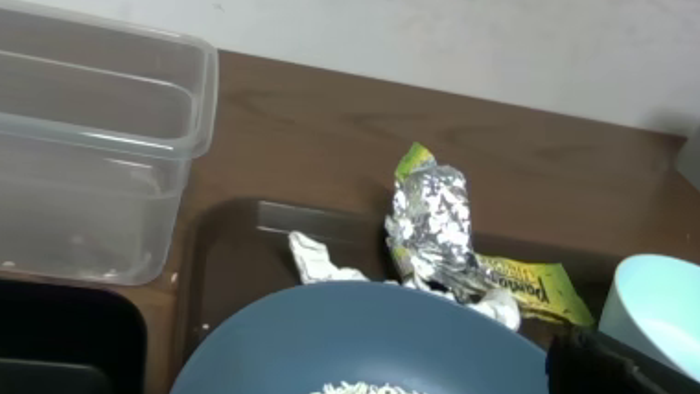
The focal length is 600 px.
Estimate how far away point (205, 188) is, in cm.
41.5
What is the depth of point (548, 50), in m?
0.639
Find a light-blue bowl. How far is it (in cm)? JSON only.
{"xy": [684, 315], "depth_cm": 36.5}
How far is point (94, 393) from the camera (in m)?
0.263
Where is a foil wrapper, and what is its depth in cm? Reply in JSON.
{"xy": [426, 225], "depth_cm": 36.5}
